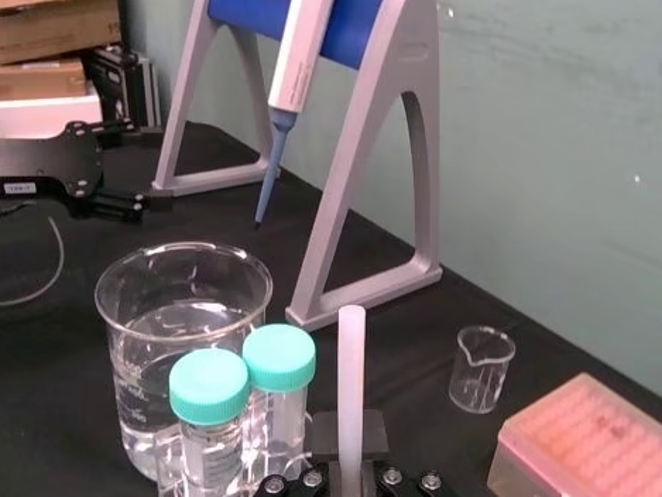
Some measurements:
The point at column 398, row 196 is at a depth of 37.6 inches.
Measured in 3D, the distance from the point at column 57, row 468 to the point at column 496, row 220 is 25.8 inches.
Between the point at column 57, row 468 and the point at column 626, row 167, the lens is nearest to the point at column 57, row 468.
The image puts the point at column 393, row 151 at a depth of 36.8 inches.
In camera coordinates, the point at column 177, row 307 has a depth of 13.7 inches.
The range from the camera to the point at column 496, row 220 is 32.2 inches.
